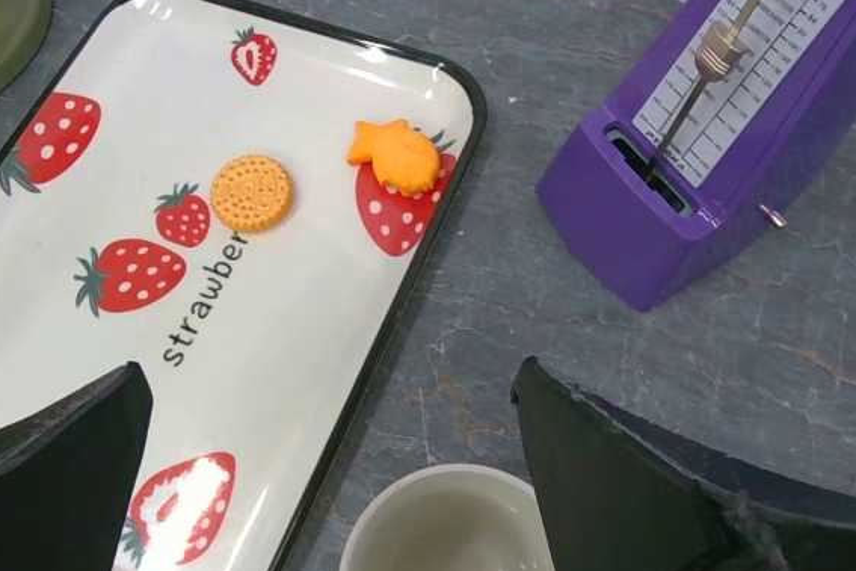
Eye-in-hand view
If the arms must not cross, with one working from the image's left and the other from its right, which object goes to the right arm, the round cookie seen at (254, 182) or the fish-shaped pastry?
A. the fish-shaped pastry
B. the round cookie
A
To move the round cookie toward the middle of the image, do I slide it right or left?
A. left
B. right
B
